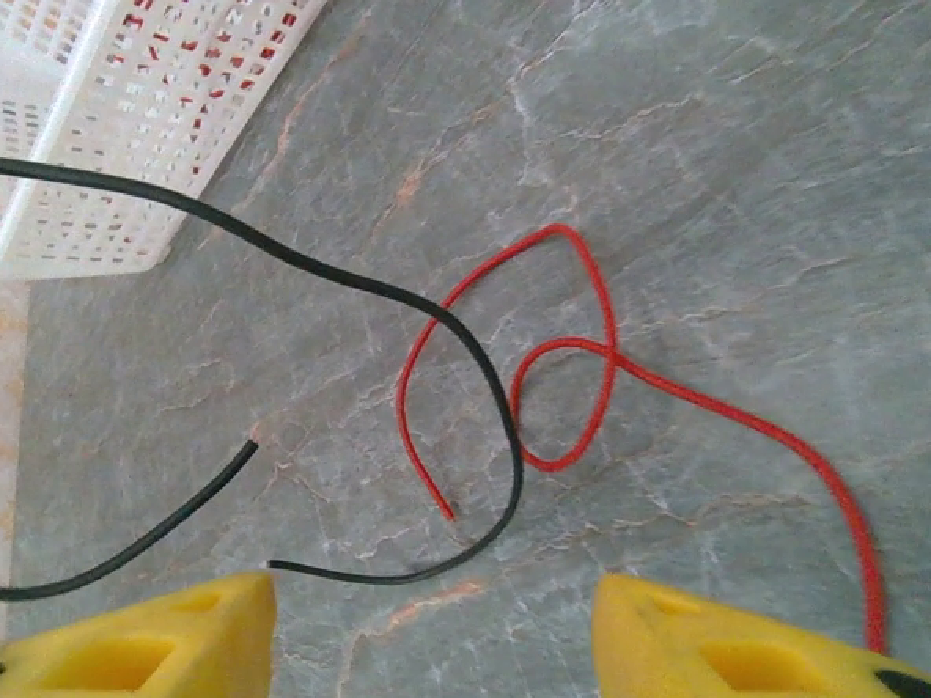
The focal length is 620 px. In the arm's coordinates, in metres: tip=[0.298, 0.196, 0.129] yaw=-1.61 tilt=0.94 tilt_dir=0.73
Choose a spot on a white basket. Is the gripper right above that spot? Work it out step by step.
White basket: pixel (142, 90)
Going straight down, the gripper lands at: (705, 543)
Gap right in the picture ≈ -0.218 m
Gap up in the picture ≈ 0.202 m
Picture right, in the arm's axes = (cos(yaw), sin(yaw)) = (cos(-1.61), sin(-1.61)) = (-0.039, -0.999)
Picture up, in the arm's axes = (-sin(yaw), cos(yaw)) = (0.999, -0.039)
Move = gap right · picture right + gap up · picture up = -0.218 · (-0.039, -0.999) + 0.202 · (0.999, -0.039) = (0.210, 0.210) m
Target = tip + move = (0.298, 0.196) + (0.210, 0.210) = (0.508, 0.406) m
Distance to move = √(0.210² + 0.210²) = 0.297 m
Lined up (within 0.02 m)? 0.297 ≥ 0.02, so no
